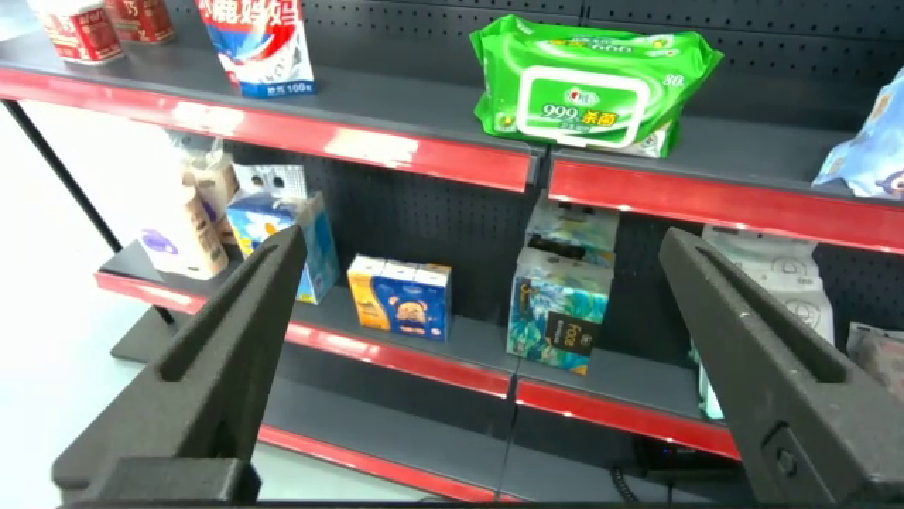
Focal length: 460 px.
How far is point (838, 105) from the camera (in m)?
0.558
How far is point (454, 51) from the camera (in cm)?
66.9
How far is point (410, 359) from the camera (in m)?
0.754
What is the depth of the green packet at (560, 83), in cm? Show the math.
Actual span ≈ 18.9 cm
Opposite edges: (485, 76), (690, 96)
Apparent span = √((690 − 485)² + (96 − 76)²) = 206 px
Depth = focal length × actual span ÷ apparent span = 460 × 18.9 ÷ 206 = 42.2 cm
